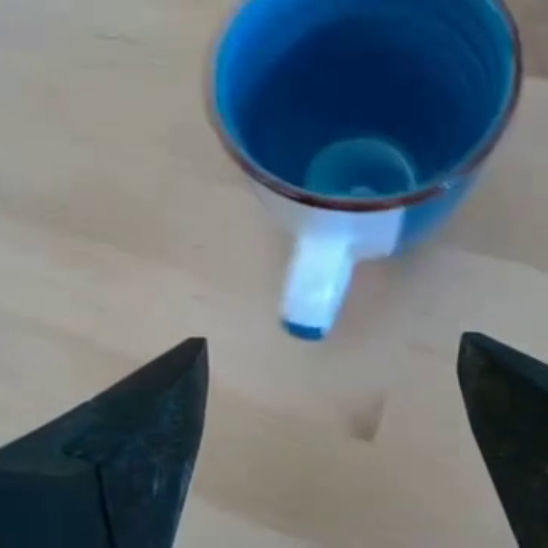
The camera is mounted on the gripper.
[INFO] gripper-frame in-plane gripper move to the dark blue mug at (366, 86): Right: 2 centimetres, then up: 6 centimetres
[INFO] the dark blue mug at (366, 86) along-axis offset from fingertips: 12 centimetres
